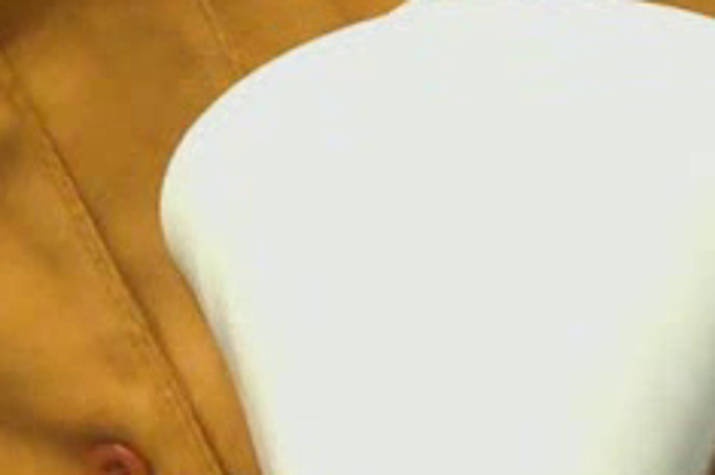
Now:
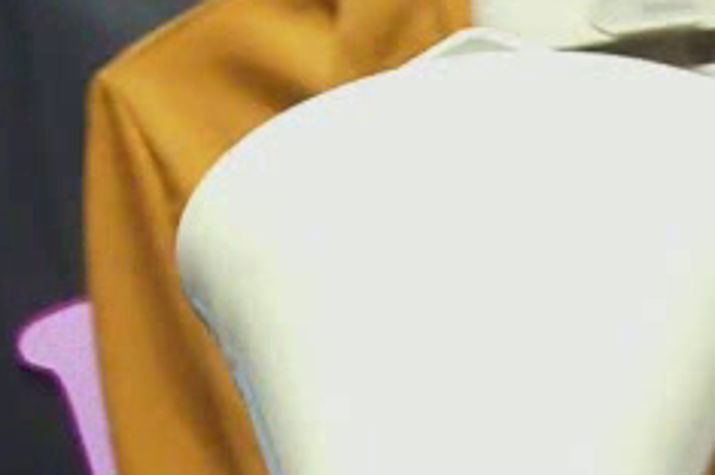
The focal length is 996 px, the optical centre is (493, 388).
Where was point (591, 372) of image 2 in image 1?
moved
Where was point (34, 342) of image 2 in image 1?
out of view
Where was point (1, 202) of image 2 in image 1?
out of view
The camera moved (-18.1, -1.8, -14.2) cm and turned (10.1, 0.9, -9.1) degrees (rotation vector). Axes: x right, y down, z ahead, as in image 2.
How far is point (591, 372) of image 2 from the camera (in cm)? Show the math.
In image 1: it moved, so can't triangulate
Depth by eye ≈ 11.4 cm
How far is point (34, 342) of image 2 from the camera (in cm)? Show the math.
In image 1: out of view, so can't triangulate
Depth by eye ≈ 83.0 cm
